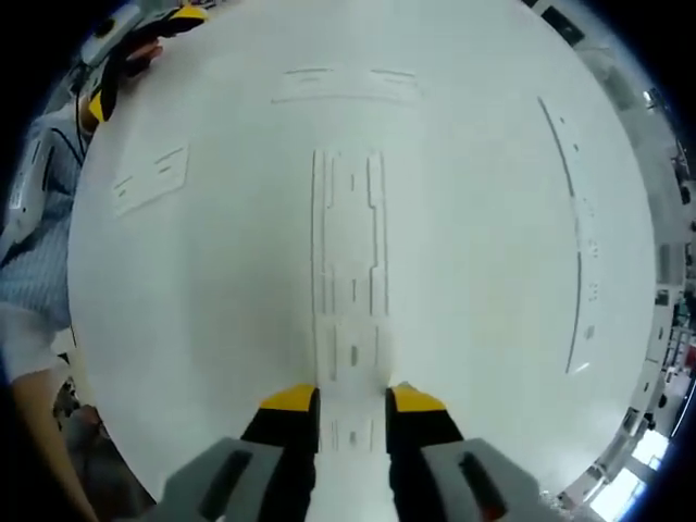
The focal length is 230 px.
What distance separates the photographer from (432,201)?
125 mm

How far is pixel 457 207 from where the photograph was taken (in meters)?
0.126

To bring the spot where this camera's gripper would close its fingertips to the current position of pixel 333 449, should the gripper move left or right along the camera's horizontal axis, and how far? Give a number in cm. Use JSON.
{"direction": "left", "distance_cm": 2.3}

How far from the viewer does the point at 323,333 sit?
125 millimetres

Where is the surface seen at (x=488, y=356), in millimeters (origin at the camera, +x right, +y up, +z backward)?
(95, -53, -131)

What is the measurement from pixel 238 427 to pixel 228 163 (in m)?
0.179

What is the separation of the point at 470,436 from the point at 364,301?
14.5 cm

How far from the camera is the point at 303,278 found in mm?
123

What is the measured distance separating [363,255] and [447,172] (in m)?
0.077

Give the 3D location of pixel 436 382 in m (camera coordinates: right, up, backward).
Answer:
(0.055, -0.066, -0.129)

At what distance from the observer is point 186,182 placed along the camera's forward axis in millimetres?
116

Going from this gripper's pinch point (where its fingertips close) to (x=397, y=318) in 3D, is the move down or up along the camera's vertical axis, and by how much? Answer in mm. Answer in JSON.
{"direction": "up", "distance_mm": 34}

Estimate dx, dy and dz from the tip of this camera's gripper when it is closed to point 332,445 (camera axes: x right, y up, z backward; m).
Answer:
(-0.024, -0.059, 0.000)

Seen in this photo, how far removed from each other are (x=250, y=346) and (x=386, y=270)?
9.0cm

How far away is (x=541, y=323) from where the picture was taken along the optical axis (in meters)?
0.133

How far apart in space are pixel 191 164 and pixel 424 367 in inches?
8.04

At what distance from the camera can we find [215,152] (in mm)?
116

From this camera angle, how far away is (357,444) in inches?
5.07

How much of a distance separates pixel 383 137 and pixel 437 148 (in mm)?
36

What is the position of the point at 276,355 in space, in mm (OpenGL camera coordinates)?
(-43, -44, -124)

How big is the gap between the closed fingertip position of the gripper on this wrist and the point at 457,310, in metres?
0.065

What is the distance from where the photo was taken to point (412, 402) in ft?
0.302
